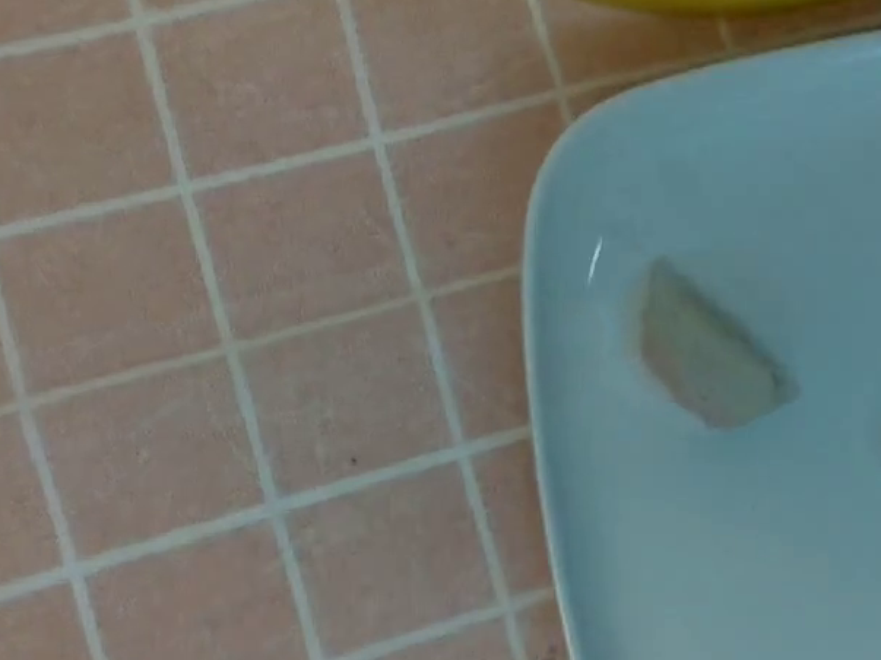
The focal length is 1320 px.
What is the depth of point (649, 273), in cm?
32.9
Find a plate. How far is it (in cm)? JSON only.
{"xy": [818, 606], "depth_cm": 33.7}
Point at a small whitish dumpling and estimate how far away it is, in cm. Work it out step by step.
Location: (715, 368)
Opposite edges: (641, 296), (760, 416)
Size in the image = √((760 − 641)² + (416 − 296)²) = 169 px
Real size ≈ 4.3 cm
Depth = focal length × real size ÷ size in the image = 1320 × 4.3 ÷ 169 = 33.6 cm
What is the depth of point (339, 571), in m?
0.317
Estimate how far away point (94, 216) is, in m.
0.311
